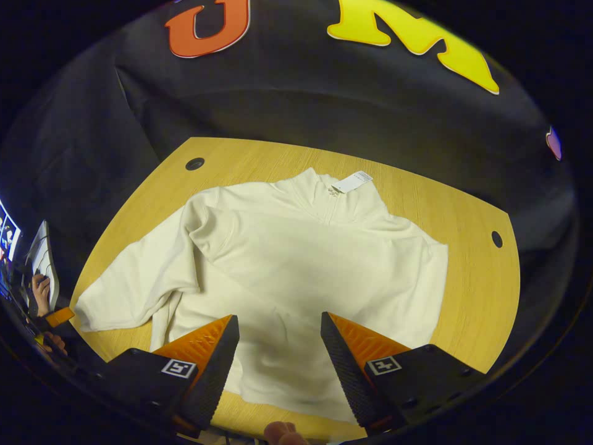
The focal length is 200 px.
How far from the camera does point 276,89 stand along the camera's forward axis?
0.360 metres

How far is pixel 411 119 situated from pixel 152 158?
0.864 meters

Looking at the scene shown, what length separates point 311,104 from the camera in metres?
0.382

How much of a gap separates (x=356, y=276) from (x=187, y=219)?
302mm

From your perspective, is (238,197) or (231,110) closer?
(238,197)

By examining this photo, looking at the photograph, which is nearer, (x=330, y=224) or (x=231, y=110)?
(x=330, y=224)

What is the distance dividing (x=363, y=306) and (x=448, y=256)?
0.710 ft

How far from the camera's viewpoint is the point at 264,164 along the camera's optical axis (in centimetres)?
46.3

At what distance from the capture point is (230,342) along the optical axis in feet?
0.349

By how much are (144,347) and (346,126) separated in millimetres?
671

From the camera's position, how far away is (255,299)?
0.269 m

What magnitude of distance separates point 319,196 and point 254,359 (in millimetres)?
340

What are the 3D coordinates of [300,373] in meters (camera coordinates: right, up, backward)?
(0.012, -0.229, -0.192)

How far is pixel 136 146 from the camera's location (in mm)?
505

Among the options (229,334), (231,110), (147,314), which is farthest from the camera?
(231,110)

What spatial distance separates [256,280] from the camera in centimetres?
28.5

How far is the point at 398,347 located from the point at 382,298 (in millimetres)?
198

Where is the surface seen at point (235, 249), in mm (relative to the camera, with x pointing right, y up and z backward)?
(-100, -51, -313)

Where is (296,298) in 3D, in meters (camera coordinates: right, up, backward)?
(0.002, -0.126, -0.268)

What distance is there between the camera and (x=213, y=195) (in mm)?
375

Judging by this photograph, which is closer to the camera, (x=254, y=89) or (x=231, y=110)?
(x=254, y=89)

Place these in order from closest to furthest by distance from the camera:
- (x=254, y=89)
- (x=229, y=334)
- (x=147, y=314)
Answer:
(x=229, y=334) < (x=147, y=314) < (x=254, y=89)

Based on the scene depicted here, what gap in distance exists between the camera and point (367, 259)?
0.307 m
